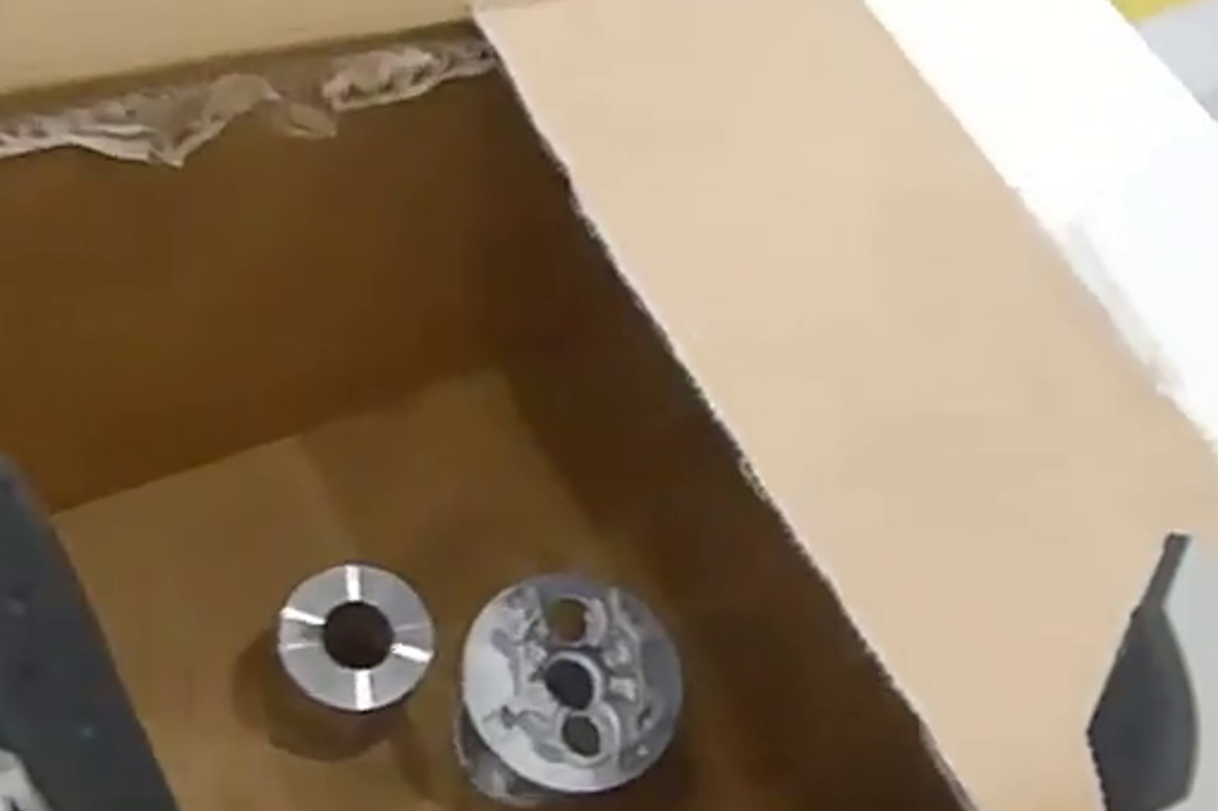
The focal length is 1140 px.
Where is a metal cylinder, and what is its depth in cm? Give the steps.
Position in the image: (568, 671)
Edges: (460, 690), (680, 690)
Size in the image = 680 - 460 = 220 px
Actual size ≈ 5.8 cm
Distance from the camera = focal length * actual size / size in the image = 1140 * 5.8 / 220 = 30.1 cm
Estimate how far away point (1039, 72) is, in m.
0.60
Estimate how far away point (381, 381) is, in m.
0.36
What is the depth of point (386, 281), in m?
0.30
